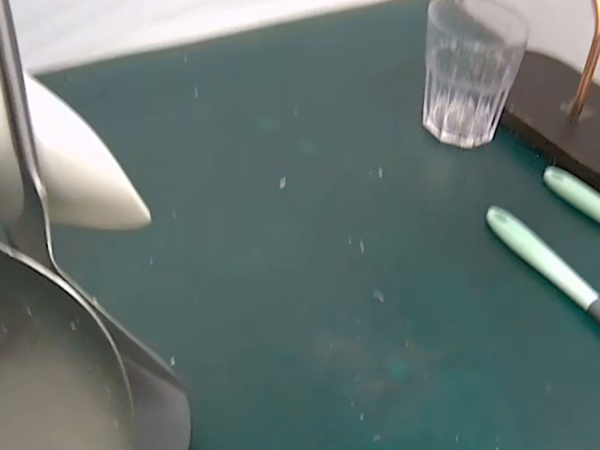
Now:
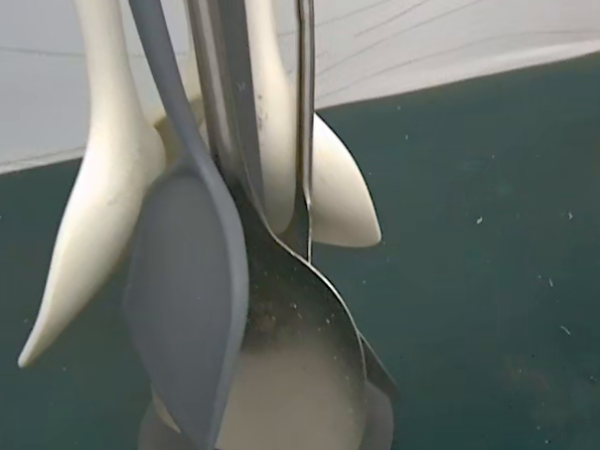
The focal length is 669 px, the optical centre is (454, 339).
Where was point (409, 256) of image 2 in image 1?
[203, 230]
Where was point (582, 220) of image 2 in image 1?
[392, 176]
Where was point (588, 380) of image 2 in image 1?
[403, 347]
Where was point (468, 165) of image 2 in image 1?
[267, 122]
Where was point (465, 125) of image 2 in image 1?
[262, 77]
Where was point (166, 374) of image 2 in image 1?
out of view
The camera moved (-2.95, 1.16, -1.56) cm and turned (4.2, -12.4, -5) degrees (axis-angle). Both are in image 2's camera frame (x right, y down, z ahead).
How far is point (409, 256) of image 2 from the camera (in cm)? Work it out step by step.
Same point in image 1: (203, 230)
Lens distortion: small, but non-square pixels can throw off triangulation
Depth by eye ≈ 48.9 cm
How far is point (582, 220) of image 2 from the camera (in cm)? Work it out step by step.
Same point in image 1: (392, 176)
Lens distortion: small, but non-square pixels can throw off triangulation
Depth by eye ≈ 54.1 cm
